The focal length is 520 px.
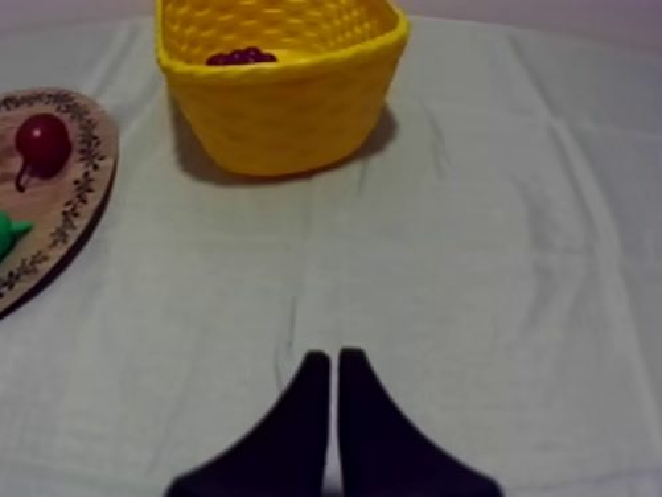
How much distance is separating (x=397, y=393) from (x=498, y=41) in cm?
45.9

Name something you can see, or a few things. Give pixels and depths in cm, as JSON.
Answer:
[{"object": "yellow basket", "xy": [278, 111], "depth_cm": 31.6}]

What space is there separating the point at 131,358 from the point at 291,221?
0.465ft

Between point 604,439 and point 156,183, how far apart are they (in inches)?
13.83

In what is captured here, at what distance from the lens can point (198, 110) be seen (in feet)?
1.052

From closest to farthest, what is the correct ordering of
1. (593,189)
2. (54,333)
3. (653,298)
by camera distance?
(54,333) → (653,298) → (593,189)

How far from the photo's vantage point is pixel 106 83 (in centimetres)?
46.8

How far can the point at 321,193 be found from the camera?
14.53 inches

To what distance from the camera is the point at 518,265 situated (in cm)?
33.2

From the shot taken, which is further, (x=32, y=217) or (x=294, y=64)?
(x=32, y=217)

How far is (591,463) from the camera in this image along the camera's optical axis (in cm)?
24.1

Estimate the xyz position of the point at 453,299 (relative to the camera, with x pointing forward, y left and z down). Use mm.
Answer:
(313, -76, 32)

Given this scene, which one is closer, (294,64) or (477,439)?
(477,439)

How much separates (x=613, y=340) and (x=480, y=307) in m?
0.094

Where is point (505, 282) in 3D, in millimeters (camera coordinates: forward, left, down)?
(322, -114, 22)

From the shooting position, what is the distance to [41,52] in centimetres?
52.2

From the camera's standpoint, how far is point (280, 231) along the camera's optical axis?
34.5 centimetres

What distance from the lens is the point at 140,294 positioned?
0.307 meters
